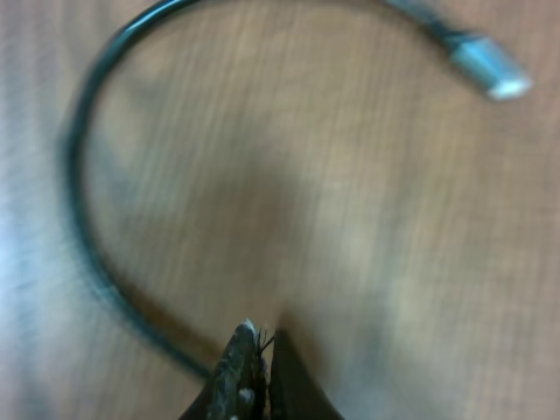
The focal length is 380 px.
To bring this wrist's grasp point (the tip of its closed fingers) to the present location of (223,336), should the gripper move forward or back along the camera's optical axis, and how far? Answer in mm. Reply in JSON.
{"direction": "forward", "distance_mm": 24}

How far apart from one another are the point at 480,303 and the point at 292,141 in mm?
89

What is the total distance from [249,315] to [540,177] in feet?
0.41

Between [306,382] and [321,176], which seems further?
[321,176]

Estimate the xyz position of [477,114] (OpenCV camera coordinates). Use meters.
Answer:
(0.075, -0.036, 0.145)

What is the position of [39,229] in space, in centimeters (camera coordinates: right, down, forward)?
(-7.3, 0.6, 11.2)

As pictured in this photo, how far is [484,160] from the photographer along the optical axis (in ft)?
0.47

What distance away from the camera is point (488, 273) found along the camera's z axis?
0.456 feet

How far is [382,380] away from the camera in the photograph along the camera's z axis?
5.01 inches

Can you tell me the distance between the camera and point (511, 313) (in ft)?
0.46

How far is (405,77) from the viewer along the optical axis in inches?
5.54

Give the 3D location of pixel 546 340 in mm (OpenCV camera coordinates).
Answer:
(98, 48, 141)

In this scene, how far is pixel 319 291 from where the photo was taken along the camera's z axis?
0.414 ft

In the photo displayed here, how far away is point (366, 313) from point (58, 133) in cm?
11.5

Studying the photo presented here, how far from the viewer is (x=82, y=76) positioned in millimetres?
118

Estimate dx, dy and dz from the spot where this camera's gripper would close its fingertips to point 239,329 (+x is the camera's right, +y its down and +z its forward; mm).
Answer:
(-10, 1, 19)

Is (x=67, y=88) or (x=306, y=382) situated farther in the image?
(x=67, y=88)

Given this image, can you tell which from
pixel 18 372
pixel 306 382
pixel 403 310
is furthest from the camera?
pixel 403 310

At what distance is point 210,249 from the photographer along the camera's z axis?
12.1 centimetres

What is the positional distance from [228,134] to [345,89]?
1.80 inches

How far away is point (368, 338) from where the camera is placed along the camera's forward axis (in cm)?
12.8

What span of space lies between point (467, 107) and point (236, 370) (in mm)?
129

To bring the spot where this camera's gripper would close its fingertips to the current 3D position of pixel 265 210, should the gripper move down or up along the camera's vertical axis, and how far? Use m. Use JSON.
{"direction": "up", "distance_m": 0.034}

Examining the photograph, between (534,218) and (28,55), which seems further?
(534,218)

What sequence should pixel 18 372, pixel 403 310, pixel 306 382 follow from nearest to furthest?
1. pixel 306 382
2. pixel 18 372
3. pixel 403 310

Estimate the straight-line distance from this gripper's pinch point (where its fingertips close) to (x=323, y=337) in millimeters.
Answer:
35

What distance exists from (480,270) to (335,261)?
5.5 centimetres
